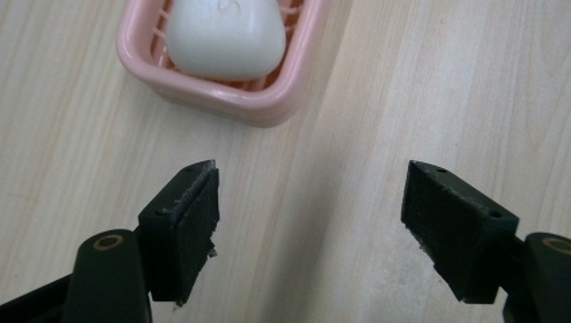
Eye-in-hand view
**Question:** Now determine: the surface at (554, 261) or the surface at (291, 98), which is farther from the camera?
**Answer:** The surface at (291, 98).

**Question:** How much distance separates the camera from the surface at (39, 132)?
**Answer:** 16.2 cm.

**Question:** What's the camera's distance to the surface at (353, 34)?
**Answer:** 15.7 cm.

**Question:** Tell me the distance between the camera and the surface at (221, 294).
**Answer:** 15.1 cm.

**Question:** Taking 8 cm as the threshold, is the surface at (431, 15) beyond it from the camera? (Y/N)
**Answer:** Y.

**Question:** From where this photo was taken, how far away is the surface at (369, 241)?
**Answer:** 14.9 cm.

